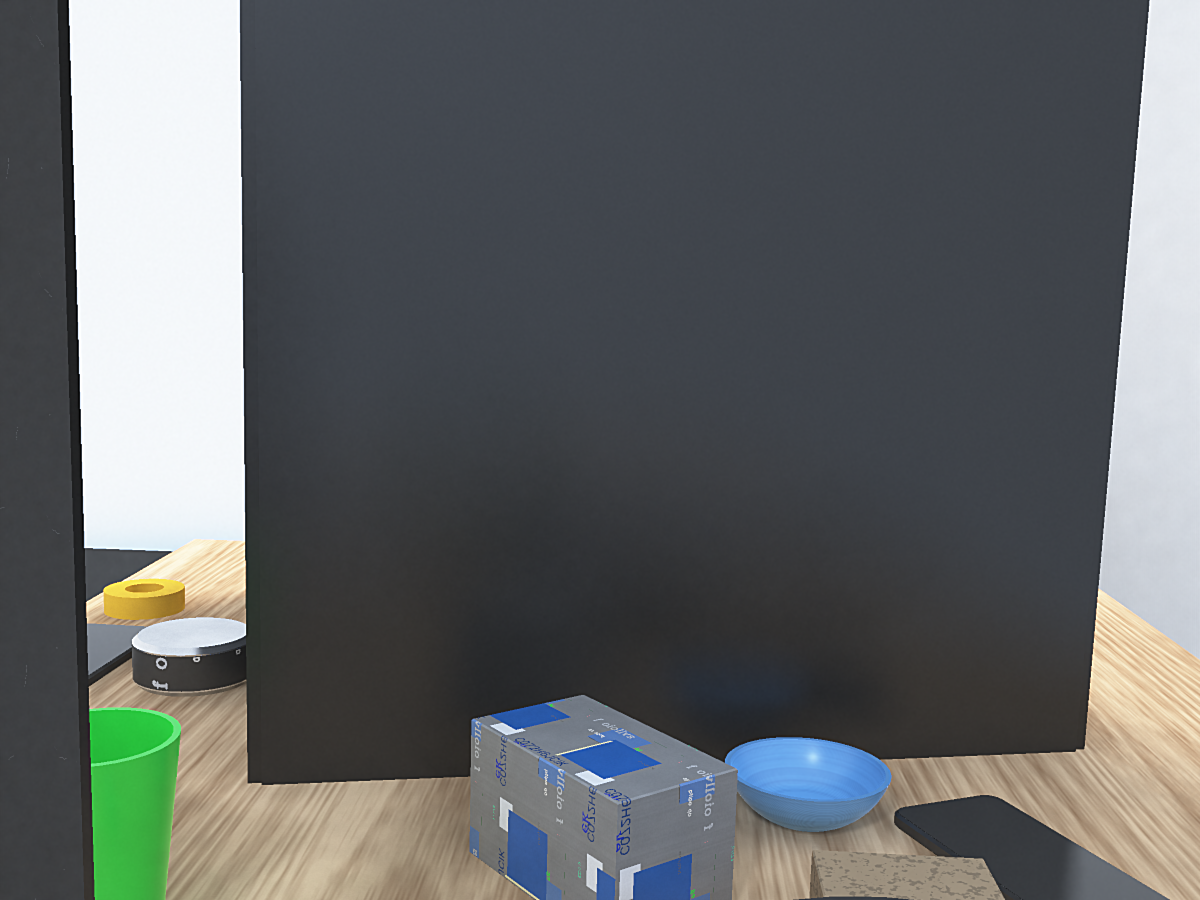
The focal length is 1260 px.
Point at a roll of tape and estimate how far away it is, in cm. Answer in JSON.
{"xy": [144, 599], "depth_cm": 105.6}
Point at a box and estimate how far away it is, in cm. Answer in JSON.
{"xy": [599, 806], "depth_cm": 55.7}
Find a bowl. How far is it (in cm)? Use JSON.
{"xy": [809, 779], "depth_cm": 73.9}
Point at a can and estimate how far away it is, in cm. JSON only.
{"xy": [190, 657], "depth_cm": 86.7}
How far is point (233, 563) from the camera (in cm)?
126.3
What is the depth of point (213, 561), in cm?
126.9
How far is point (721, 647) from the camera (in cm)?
76.7
